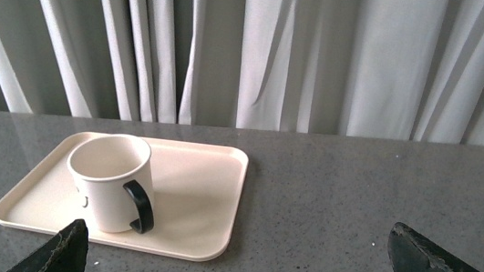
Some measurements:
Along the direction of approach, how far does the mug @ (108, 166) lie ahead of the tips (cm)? 30.9
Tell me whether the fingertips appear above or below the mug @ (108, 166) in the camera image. below
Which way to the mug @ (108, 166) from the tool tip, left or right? left
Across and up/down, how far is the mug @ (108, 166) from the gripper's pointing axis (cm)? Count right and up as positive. -13.5, -17.7
